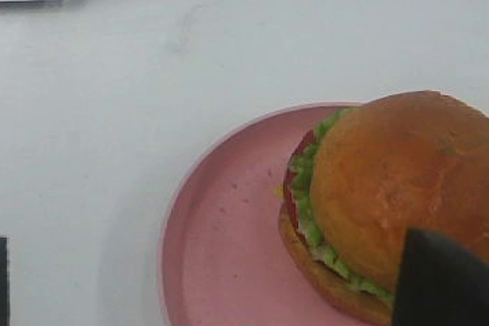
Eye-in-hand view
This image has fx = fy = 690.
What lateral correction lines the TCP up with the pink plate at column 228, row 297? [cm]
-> 1.9 cm right
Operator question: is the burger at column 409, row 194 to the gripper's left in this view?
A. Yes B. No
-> B
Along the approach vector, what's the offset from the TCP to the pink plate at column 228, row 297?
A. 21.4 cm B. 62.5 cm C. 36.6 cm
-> A
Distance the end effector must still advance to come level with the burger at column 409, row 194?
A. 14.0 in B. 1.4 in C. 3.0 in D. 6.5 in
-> D
